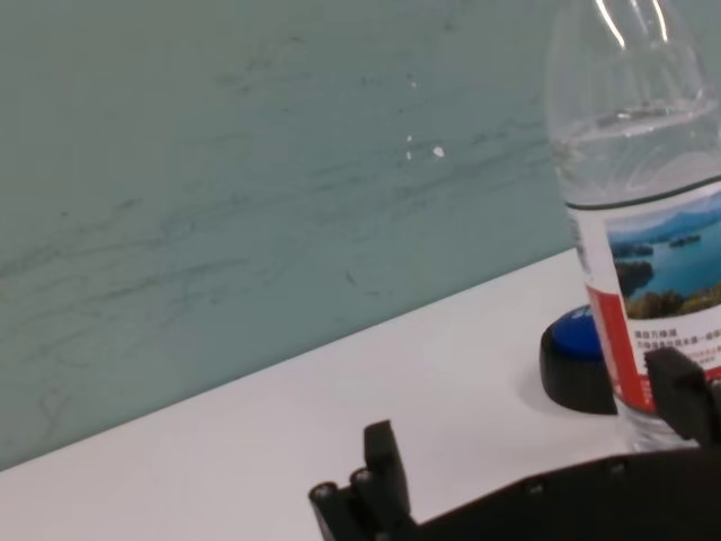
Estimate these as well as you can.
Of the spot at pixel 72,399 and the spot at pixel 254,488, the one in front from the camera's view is the spot at pixel 254,488.
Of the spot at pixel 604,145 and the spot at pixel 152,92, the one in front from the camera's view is the spot at pixel 604,145.
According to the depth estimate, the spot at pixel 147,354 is 54.3 centimeters from the camera.
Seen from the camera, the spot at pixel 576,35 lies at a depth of 58.7 centimeters.
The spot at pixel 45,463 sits 51.9 centimeters from the camera.
